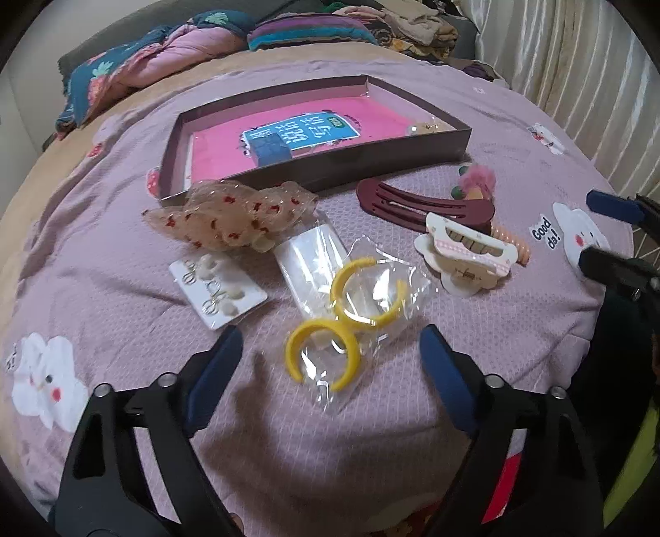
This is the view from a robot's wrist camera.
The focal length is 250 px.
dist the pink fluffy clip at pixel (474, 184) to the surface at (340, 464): 223 mm
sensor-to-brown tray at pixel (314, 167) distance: 180 mm
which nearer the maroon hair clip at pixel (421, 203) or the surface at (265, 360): the surface at (265, 360)
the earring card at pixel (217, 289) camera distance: 138 mm
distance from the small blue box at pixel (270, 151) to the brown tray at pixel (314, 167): 50 mm
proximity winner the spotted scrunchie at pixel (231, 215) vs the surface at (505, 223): the spotted scrunchie at pixel (231, 215)
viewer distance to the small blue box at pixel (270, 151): 199 mm
